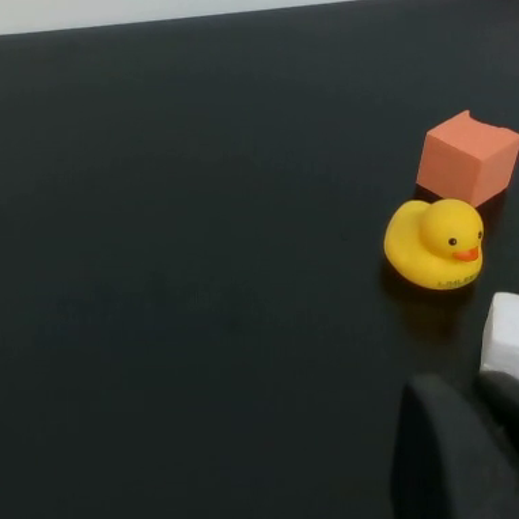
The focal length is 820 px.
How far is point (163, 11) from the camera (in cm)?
71.5
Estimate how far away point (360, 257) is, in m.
0.47
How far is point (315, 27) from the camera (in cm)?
69.2
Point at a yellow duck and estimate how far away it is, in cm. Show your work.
Pixel: (432, 243)
Edge pixels: (385, 243), (480, 243)
Span in pixels = 480 - 385 = 95 px
True span ≈ 5.0 cm
Depth = focal length · true span / span in pixels = 820 · 5.0 / 95 = 43.2 cm
